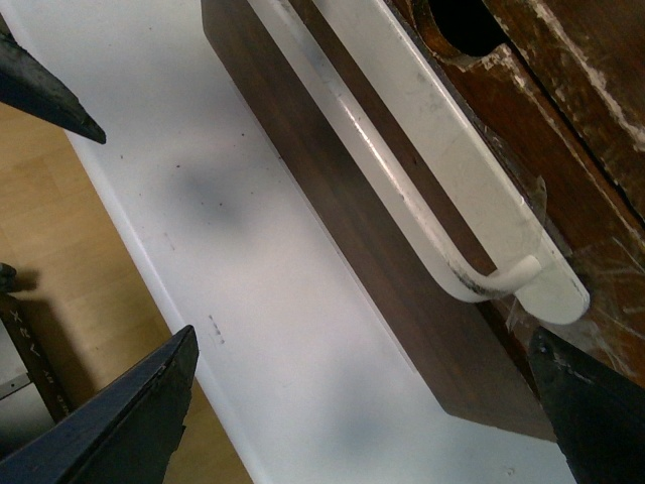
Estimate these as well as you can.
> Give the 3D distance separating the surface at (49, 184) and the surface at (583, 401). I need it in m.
1.145
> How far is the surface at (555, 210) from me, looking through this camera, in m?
0.127
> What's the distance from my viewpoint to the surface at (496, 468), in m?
0.284
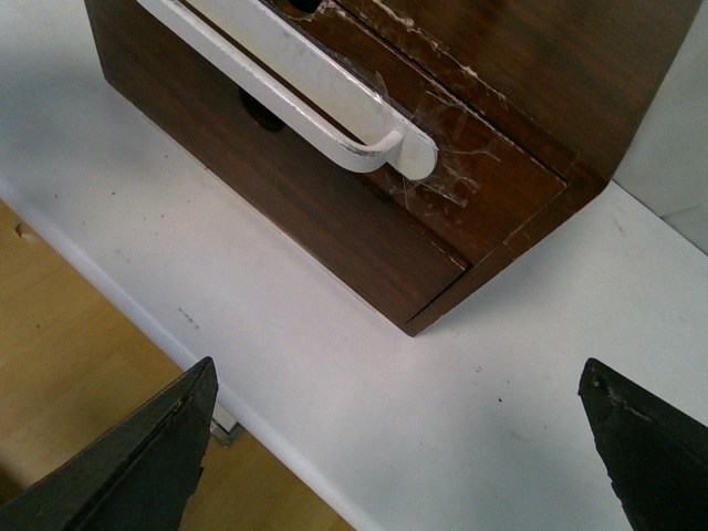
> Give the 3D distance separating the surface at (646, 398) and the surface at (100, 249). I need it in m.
0.340
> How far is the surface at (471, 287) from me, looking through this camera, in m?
0.269
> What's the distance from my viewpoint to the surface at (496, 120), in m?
0.191
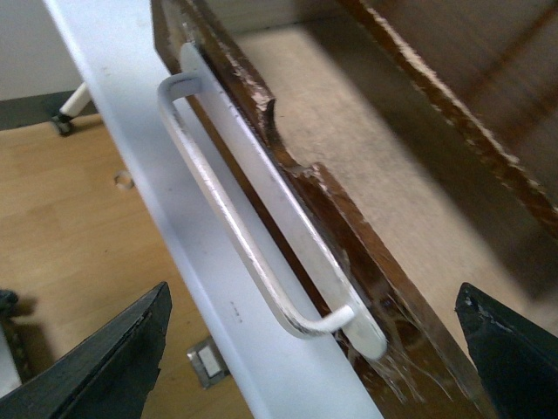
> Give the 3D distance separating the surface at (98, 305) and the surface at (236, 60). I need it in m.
0.960
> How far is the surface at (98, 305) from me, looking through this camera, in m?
0.941
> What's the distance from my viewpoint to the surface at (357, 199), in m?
0.248
